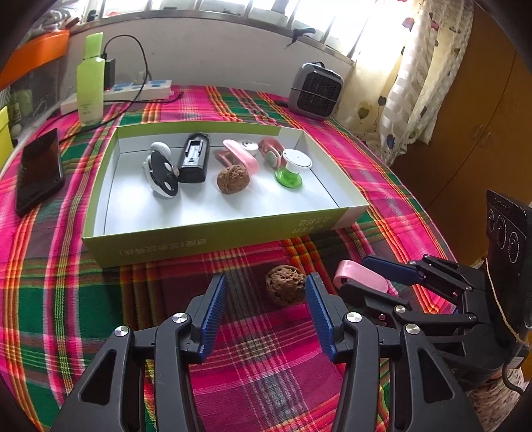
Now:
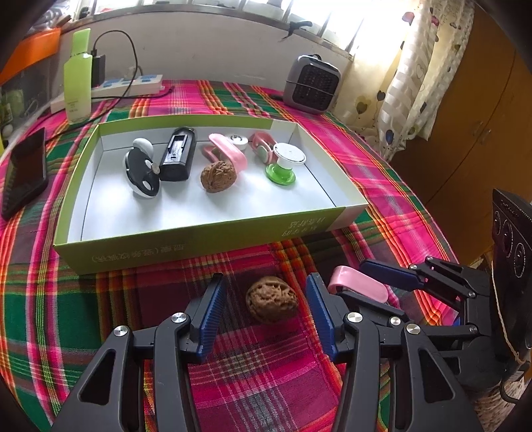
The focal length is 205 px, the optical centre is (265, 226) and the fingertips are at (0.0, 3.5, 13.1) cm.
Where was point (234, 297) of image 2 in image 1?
[250, 286]
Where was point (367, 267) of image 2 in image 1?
[369, 262]
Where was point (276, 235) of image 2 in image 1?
[287, 233]
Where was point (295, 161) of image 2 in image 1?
[302, 166]
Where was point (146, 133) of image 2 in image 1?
[162, 137]
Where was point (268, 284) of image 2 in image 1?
[286, 268]
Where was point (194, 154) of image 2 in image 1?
[208, 158]
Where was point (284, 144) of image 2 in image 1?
[292, 150]
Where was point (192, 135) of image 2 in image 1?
[206, 141]
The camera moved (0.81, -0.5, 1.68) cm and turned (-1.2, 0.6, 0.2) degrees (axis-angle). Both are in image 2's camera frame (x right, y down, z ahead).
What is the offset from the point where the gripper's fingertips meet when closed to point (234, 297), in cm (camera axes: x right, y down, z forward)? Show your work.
In image 1: (250, 286)
Lens distortion: small
With the camera's turn undone = (250, 286) rotated by (1.2, -0.6, -0.2) degrees = (248, 281)
Shift in y = 281 - 297 = -16 px
Pixels from centre = 281 - 226 = 55 px
Depth = (focal length * move down - pixels from centre * move ahead) / shift = (205 * (-0.5) - 55 * 1.68) / (-16) = (-102.5 - 92.4) / (-16) = -194.9 / (-16) = 12.2 cm
Right of the camera ~ -1.9 cm
Down from the camera ~ 4.5 cm
From the fingertips = (right, down, depth) - fingertips = (-1.9, 4.5, 12.2) - (0.0, 3.5, 13.1) = (-1.9, 1.0, -0.9) cm
Between the fingers? yes
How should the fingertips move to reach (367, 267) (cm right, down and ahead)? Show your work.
In image 1: (369, 262)
Lens distortion: large, but it has little effect on this depth
With the camera's turn undone = (369, 262) rotated by (1.2, -0.6, -0.2) degrees = (366, 257)
Shift in y = 257 - 267 = -10 px
Pixels from centre = 257 - 226 = 31 px
Depth = (focal length * move down - pixels from centre * move ahead) / shift = (205 * (-0.5) - 31 * 1.68) / (-10) = (-102.5 - 52.08) / (-10) = -154.58 / (-10) = 15.5 cm
Right of the camera ~ 8.6 cm
Down from the camera ~ 3.4 cm
From the fingertips = (right, down, depth) - fingertips = (8.6, 3.4, 15.5) - (0.0, 3.5, 13.1) = (8.6, -0.1, 2.4) cm
Between the fingers? no
